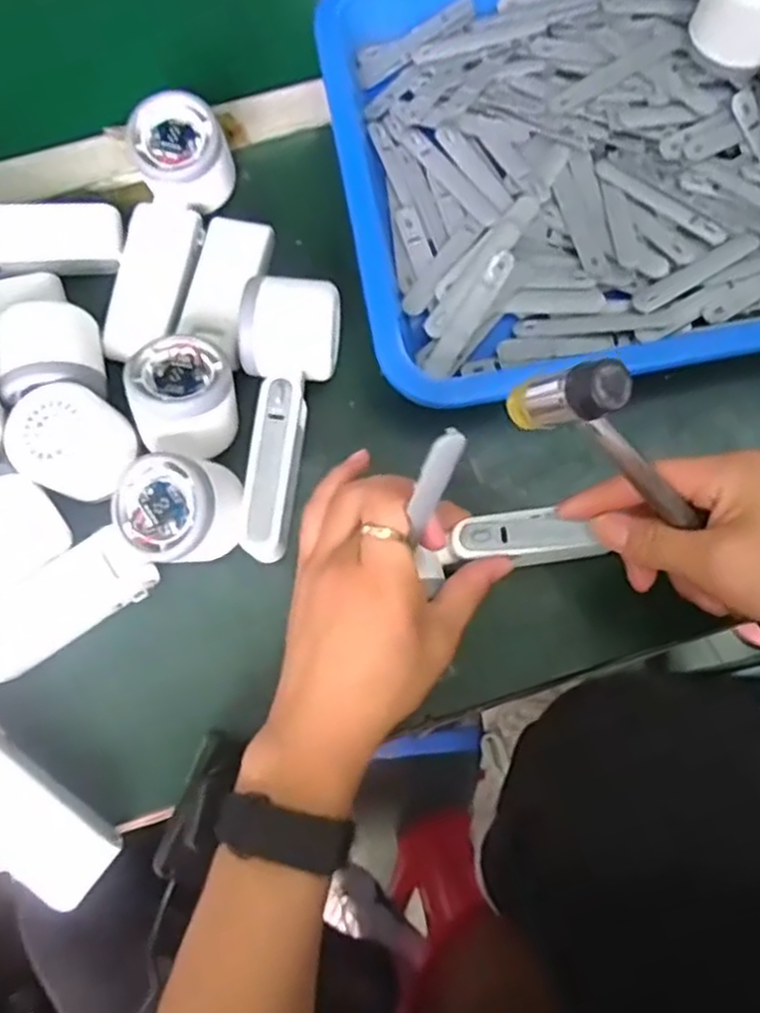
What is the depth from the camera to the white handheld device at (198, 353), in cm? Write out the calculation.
Edges: (217, 217), (170, 453)
True span parallel to the image plane ≈ 14.4 cm
Span in the image = √((217 − 170)² + (453 − 217)²) = 241 px
Focal length ≈ 730 px
Distance from the camera = focal length × true span / span in the image = 730 × 14.4 / 241 = 43.6 cm
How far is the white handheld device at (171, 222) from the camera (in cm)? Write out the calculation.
Edges: (153, 94), (124, 363)
True span parallel to the image plane ≈ 17.3 cm
Span in the image = √((153 − 124)² + (363 − 94)²) = 271 px
Distance from the camera = focal length × true span / span in the image = 730 × 17.3 / 271 = 46.6 cm
